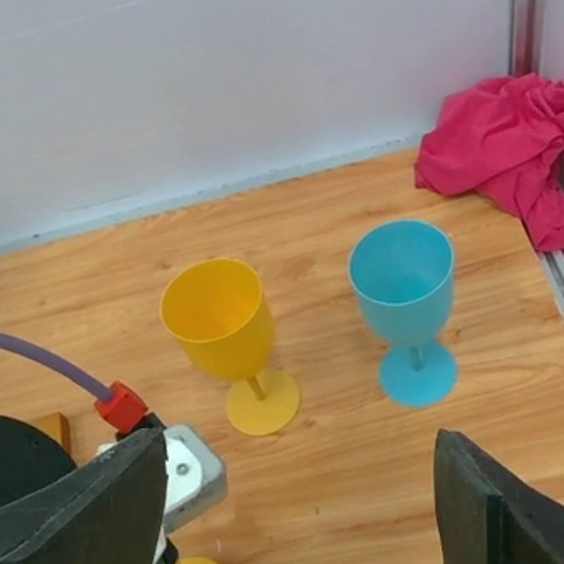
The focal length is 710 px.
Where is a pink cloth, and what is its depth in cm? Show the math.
Position in the image: (495, 144)
Opposite edges: (415, 170), (557, 161)
Apparent size = sqrt((557 - 415)^2 + (170 - 161)^2) = 142 px
Physical size: about 15.2 cm
Depth = focal length * physical size / apparent size = 710 * 15.2 / 142 = 76.0 cm
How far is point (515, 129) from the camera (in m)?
0.751
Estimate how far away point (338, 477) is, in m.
0.638
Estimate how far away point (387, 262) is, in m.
0.587
